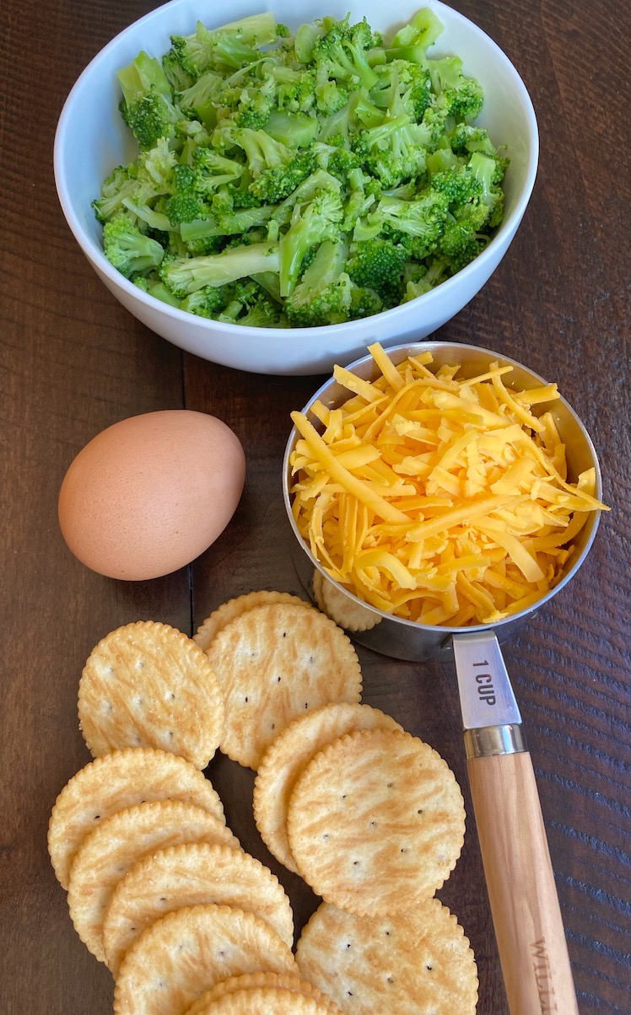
distance camera to the green vegetable in bowl - 29.9cm
distance camera to the eggshell - 30.1cm
distance camera to the shredded cheddar cheese - 28.7cm
distance camera to the round cracker at <376, 822> - 30.6cm
distance camera to the golden brown cracker at <192, 889> - 29.5cm
